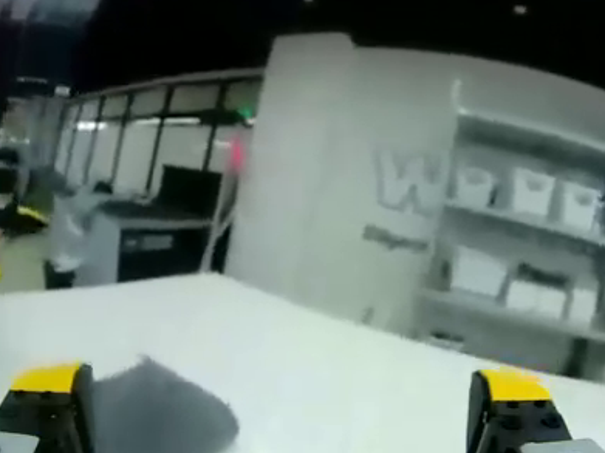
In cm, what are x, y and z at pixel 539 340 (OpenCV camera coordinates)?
(195.2, 92.1, 204.9)

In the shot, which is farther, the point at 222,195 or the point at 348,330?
the point at 222,195

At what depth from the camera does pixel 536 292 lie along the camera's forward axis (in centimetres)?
180.1

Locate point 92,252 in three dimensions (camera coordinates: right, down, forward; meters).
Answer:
(-1.511, 0.196, 2.019)

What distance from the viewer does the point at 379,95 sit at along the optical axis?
2655 millimetres

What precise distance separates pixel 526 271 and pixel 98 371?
2.742 m

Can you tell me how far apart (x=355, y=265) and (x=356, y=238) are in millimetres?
220

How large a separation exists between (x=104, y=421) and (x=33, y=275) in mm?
2661

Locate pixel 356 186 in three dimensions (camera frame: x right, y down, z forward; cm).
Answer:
(45.7, -33.5, 272.5)

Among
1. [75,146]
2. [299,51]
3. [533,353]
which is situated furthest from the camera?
[75,146]

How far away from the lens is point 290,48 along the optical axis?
2.818 meters

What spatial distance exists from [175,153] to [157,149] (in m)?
0.381

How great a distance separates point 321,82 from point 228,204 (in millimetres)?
1382

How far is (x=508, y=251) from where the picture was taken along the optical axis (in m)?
2.226

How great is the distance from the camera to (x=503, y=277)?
1936 millimetres

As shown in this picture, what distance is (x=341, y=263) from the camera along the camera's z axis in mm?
2764

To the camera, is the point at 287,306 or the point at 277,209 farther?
the point at 277,209

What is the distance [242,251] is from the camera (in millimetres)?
2940

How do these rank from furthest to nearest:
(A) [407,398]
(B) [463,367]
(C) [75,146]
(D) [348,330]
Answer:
(C) [75,146]
(D) [348,330]
(B) [463,367]
(A) [407,398]

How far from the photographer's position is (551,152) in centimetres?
185.3

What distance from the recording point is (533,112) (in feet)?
7.030

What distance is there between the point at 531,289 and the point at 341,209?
5.461 ft
